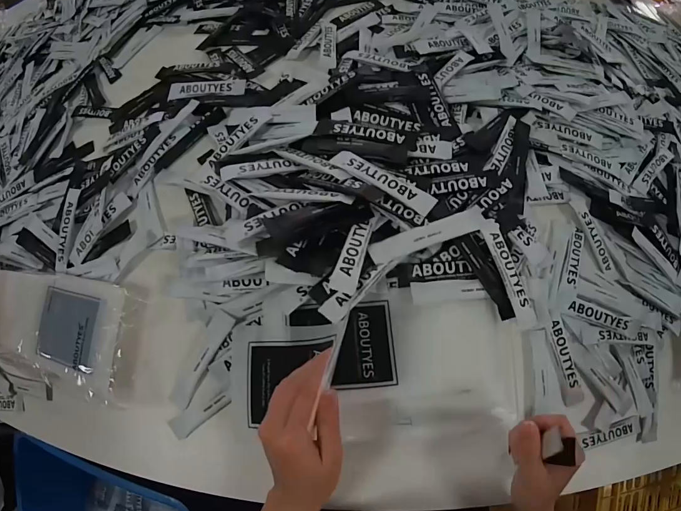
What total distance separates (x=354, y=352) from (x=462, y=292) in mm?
121

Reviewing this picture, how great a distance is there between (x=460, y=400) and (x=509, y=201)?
237 mm

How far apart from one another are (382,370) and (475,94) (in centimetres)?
36.9

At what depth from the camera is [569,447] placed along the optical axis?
9.38 inches

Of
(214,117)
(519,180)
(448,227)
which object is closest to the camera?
(448,227)

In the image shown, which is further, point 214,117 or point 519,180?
point 214,117

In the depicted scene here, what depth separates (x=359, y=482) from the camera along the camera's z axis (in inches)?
13.26

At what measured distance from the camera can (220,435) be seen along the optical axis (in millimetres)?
359

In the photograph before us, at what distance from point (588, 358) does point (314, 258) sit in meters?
0.33

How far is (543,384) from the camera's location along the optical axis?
362 mm

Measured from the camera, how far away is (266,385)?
0.35m

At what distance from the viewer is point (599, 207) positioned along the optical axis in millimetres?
435

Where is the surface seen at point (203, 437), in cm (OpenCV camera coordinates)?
(-15.3, 19.0, 35.8)

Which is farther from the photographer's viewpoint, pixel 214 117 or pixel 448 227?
pixel 214 117

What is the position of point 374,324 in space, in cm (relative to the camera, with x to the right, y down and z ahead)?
(3.3, 6.8, 37.3)

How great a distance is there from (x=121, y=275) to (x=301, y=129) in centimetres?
28.6

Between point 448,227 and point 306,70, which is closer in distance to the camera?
point 448,227

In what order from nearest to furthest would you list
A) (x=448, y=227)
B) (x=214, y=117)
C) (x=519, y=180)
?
(x=448, y=227), (x=519, y=180), (x=214, y=117)

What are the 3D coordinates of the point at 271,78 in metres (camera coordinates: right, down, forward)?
(-0.109, -0.263, 0.522)

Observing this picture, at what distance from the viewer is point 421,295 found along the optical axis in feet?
1.21

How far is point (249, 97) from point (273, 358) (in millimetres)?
359

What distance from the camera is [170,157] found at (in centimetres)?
47.5

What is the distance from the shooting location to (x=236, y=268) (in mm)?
376
